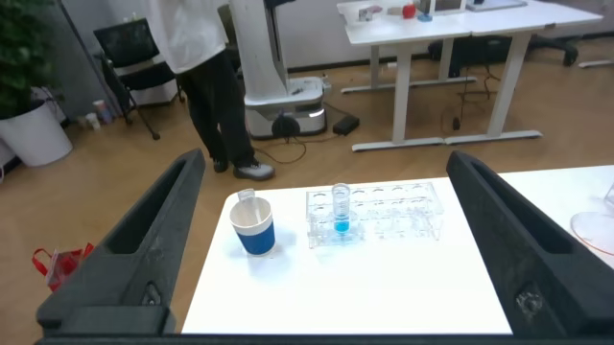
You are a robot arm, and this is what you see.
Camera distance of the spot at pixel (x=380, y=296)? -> 49 centimeters
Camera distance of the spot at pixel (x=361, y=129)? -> 225 centimeters
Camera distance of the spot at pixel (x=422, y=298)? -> 48 centimeters
